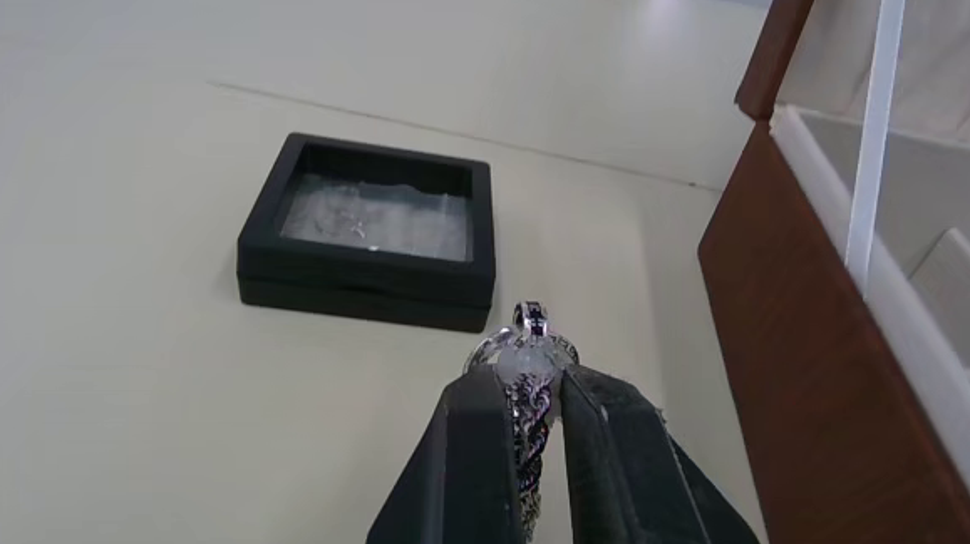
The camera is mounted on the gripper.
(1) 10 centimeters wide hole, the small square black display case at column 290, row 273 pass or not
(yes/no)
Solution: yes
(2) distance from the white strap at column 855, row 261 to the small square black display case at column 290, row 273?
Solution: 13.3 centimeters
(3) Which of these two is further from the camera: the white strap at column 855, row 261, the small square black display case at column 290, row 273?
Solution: the small square black display case
